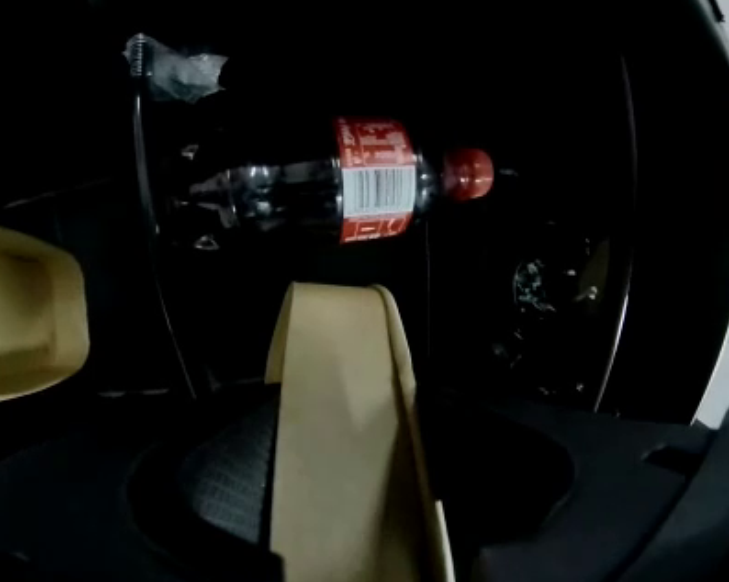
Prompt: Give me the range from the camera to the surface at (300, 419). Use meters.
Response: 0.086 m

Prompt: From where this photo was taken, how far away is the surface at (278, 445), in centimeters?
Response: 7.9 cm

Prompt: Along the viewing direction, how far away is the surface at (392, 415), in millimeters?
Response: 91 mm

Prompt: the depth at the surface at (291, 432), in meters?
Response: 0.082 m

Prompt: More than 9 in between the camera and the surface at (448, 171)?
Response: nope

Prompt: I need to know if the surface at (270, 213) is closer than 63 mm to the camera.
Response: nope

